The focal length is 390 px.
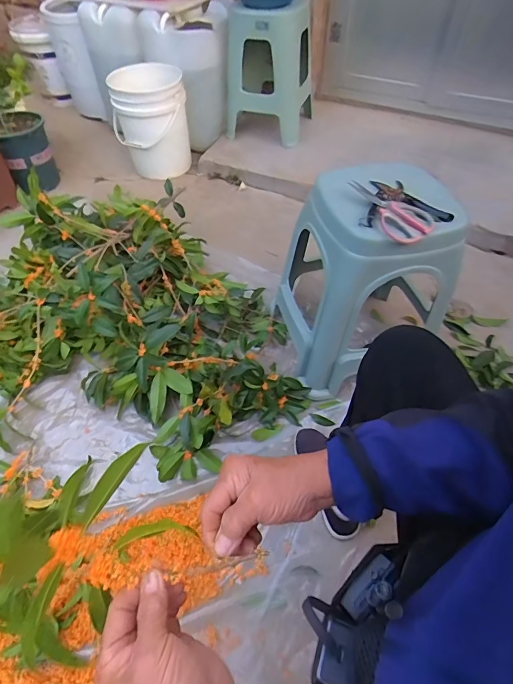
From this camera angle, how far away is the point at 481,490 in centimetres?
34.7

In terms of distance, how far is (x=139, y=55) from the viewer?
1956 millimetres

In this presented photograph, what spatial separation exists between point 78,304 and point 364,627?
0.977 meters

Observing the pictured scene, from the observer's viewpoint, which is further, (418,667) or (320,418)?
(320,418)

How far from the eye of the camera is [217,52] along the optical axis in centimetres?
172.9

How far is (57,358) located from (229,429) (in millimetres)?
540

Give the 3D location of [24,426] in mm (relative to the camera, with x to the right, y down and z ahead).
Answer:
(-630, 230, 1063)

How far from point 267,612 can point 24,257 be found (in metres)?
1.210

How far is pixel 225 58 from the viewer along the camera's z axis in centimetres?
177.8

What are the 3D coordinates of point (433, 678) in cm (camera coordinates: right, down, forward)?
(11.2, 21.4, 24.8)

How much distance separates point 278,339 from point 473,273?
2.716 feet

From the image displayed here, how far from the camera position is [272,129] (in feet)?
6.673

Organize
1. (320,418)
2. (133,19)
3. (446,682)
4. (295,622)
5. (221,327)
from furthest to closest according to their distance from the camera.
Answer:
(133,19) > (221,327) > (320,418) > (295,622) > (446,682)

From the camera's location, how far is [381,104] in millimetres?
2238

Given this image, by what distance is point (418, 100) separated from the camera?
2.120m

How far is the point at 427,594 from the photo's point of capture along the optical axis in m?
0.295

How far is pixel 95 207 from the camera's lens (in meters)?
1.421

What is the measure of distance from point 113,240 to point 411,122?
6.316 ft

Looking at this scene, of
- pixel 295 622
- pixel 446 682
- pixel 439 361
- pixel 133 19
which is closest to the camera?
pixel 446 682

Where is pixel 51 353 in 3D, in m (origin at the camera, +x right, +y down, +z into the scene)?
(-0.581, 0.034, 1.106)

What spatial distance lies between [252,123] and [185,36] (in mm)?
479

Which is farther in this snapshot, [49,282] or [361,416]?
[49,282]

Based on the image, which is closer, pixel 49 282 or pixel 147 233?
pixel 49 282
